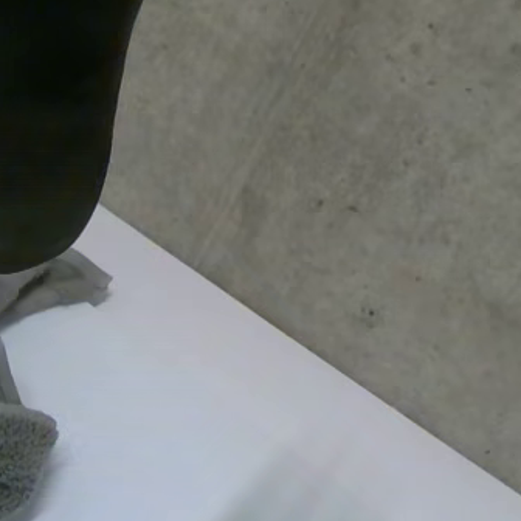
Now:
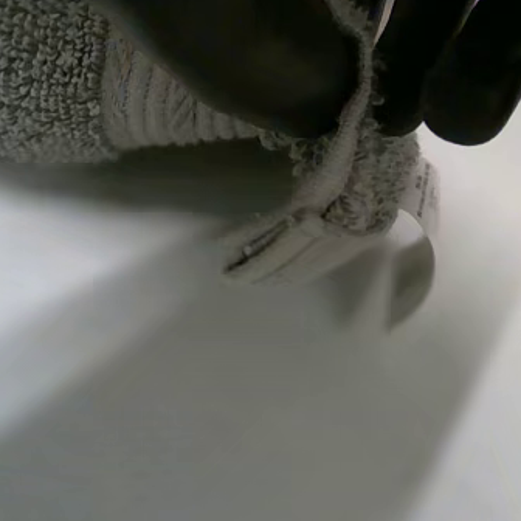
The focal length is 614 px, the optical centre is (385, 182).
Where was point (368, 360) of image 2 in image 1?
out of view
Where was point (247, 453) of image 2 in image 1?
out of view
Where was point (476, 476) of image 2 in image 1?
out of view
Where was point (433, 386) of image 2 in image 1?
out of view
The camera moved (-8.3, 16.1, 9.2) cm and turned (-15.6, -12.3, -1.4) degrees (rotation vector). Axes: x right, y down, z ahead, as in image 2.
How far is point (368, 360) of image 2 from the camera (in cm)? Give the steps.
Same point in image 1: out of view, so can't triangulate
Depth: about 16.5 cm
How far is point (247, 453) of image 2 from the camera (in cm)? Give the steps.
Same point in image 1: out of view, so can't triangulate
Depth: about 13.2 cm
